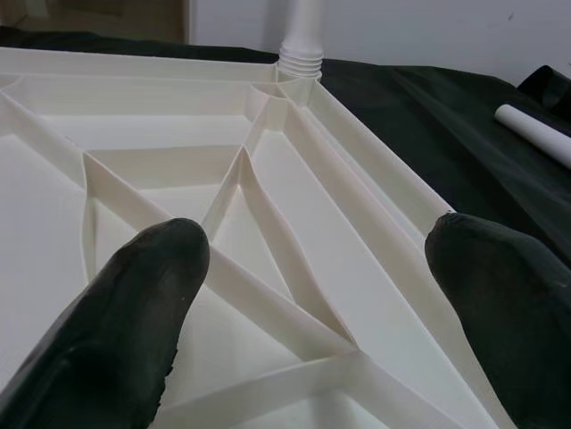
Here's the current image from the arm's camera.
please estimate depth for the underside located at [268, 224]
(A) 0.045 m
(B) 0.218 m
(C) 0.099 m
B
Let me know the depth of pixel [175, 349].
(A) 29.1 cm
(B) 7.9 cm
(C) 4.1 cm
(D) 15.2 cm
B
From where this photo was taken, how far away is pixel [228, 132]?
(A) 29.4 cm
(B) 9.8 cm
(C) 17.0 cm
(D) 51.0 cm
A
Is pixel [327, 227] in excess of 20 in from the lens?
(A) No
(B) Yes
A
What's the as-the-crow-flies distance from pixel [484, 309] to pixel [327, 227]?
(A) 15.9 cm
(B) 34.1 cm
A
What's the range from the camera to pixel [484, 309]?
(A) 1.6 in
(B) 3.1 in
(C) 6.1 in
B
